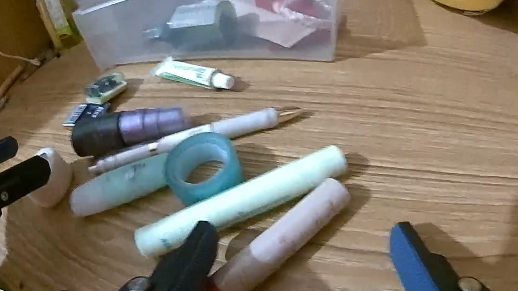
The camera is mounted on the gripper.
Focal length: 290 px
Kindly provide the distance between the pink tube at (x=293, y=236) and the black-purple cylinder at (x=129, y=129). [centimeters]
12.3 cm
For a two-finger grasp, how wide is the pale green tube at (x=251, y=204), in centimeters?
1.6 cm, roughly.
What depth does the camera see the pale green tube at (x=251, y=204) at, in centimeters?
Depth: 12.8 cm.
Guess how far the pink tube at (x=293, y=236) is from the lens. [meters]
0.116 m from the camera.
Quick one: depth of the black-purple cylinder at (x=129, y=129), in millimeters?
That's 159 mm.
